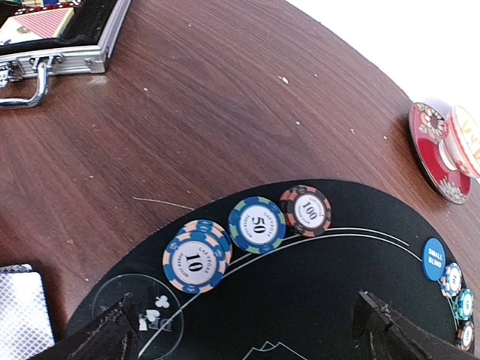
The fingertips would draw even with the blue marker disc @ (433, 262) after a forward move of 3.9 in.
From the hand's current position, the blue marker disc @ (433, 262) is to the right.
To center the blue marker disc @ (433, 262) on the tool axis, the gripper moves 8.3 in to the right and 3.4 in down.
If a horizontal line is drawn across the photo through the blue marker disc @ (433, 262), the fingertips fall below it.
